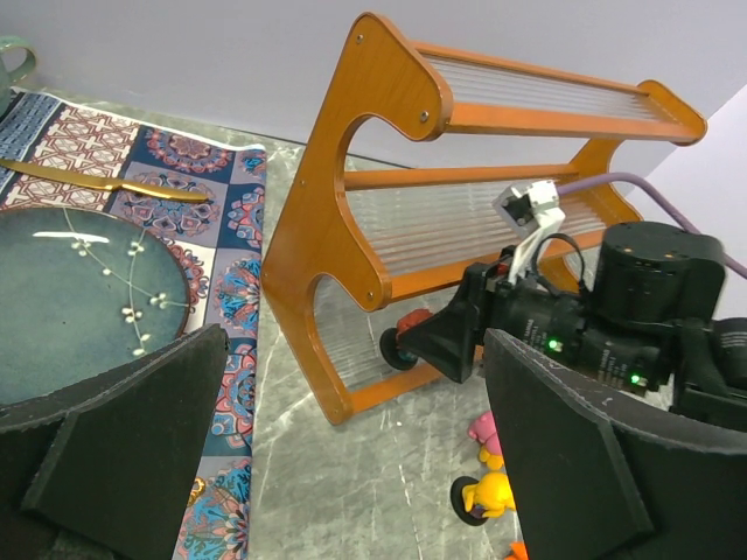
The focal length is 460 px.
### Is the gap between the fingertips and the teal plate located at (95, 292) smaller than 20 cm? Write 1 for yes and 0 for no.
0

